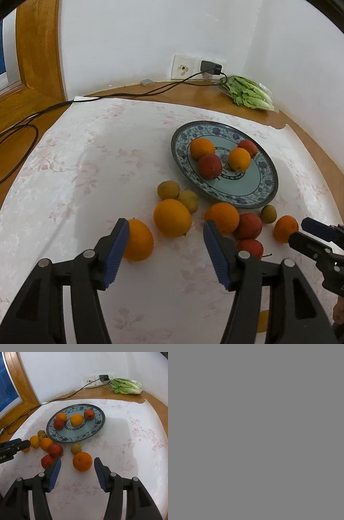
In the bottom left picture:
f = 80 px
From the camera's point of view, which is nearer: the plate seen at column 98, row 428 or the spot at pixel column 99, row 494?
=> spot at pixel column 99, row 494
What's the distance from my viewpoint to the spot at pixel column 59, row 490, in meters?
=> 0.122
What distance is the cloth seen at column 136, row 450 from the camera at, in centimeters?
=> 14.8
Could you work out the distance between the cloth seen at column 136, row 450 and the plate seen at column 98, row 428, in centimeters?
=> 10.4
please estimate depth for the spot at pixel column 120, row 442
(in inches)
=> 6.7
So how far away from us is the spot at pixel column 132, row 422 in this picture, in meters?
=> 0.202
